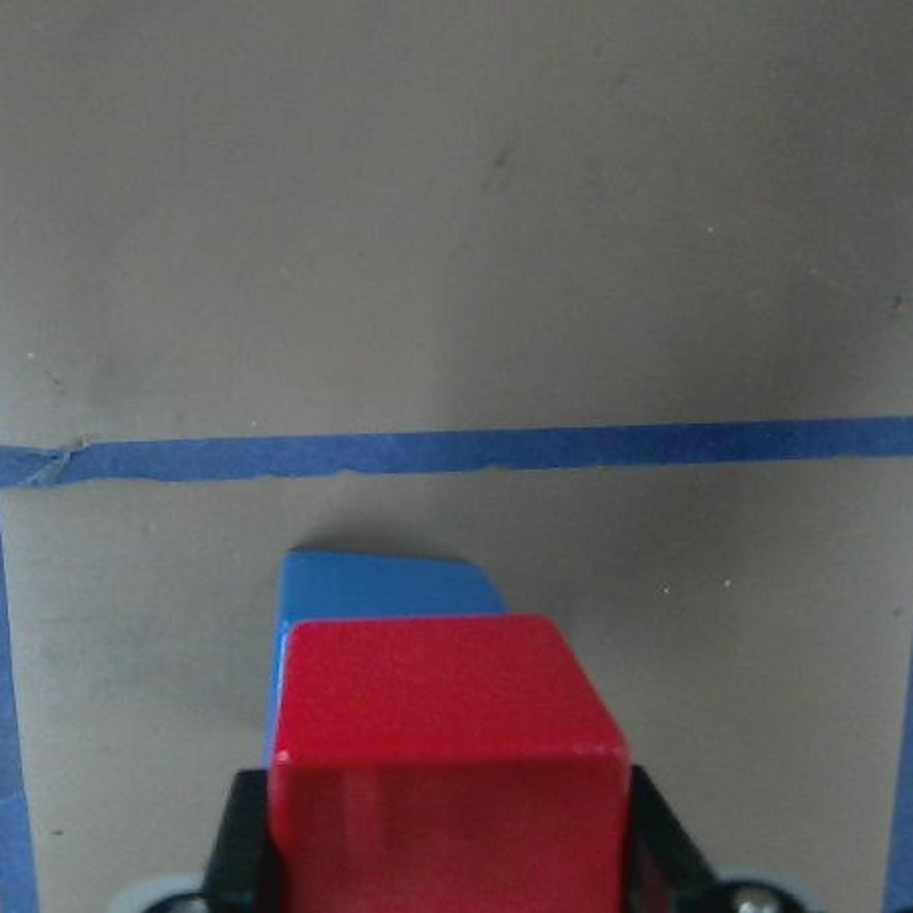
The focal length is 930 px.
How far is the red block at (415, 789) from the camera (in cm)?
12.7
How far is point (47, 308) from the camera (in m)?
0.208
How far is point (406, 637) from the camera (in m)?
0.163
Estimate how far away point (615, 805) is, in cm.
12.7
